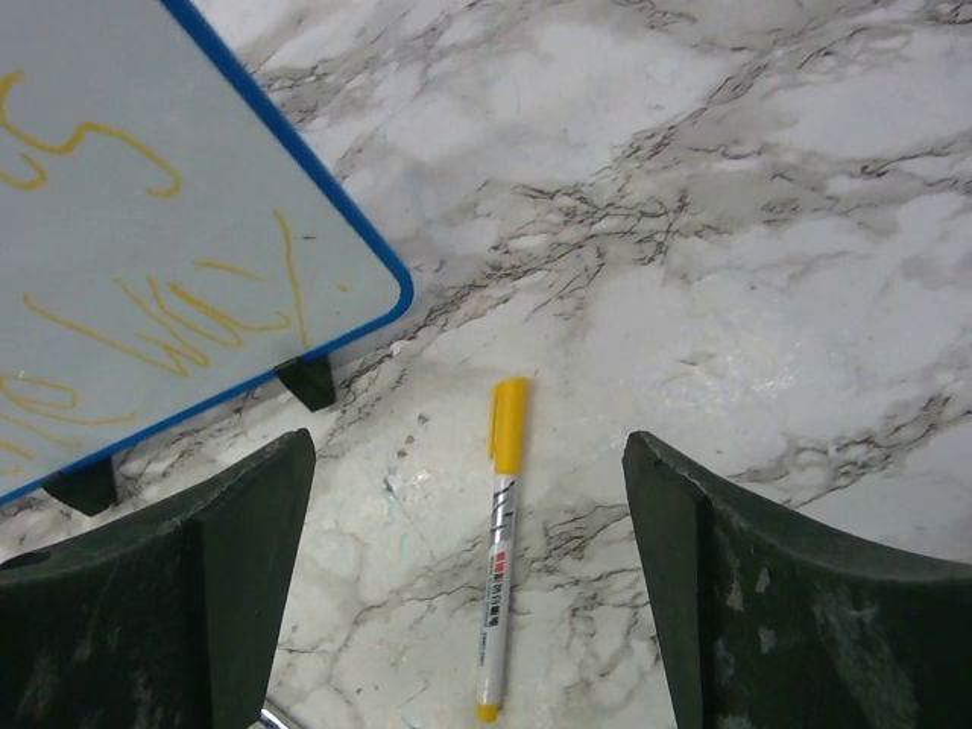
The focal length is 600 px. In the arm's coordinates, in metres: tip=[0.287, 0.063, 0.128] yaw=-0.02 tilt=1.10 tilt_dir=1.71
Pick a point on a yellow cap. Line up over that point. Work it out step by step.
Yellow cap: pixel (508, 429)
Spot straight below the gripper: (556, 465)
Error right in the image ≈ -0.019 m
Error up in the image ≈ 0.017 m
Image right, in the arm's axes = (cos(yaw), sin(yaw)) = (cos(-0.02), sin(-0.02)) = (1.000, -0.020)
Image up, in the arm's axes = (-sin(yaw), cos(yaw)) = (0.020, 1.000)
Move = error right * image right + error up * image up = -0.019 * (1.000, -0.020) + 0.017 * (0.020, 1.000) = (-0.019, 0.017) m
Goal = tip + move = (0.287, 0.063) + (-0.019, 0.017) = (0.268, 0.080) m
Distance to move = sqrt((-0.019)^2 + 0.017^2) = 0.025 m
Lined up to begin with (within 0.02 m)? 0.025 >= 0.02, so no
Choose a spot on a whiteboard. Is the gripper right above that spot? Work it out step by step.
Whiteboard: pixel (184, 249)
Spot straight below the gripper: (556, 465)
Error right in the image ≈ -0.116 m
Error up in the image ≈ 0.077 m
Image right, in the arm's axes = (cos(yaw), sin(yaw)) = (cos(-0.02), sin(-0.02)) = (1.000, -0.020)
Image up, in the arm's axes = (-sin(yaw), cos(yaw)) = (0.020, 1.000)
Move = error right * image right + error up * image up = -0.116 * (1.000, -0.020) + 0.077 * (0.020, 1.000) = (-0.114, 0.079) m
Goal = tip + move = (0.287, 0.063) + (-0.114, 0.079) = (0.173, 0.142) m
Distance to move = sqrt((-0.114)^2 + 0.079^2) = 0.139 m
Lined up (within 0.02 m)? 0.139 >= 0.02, so no
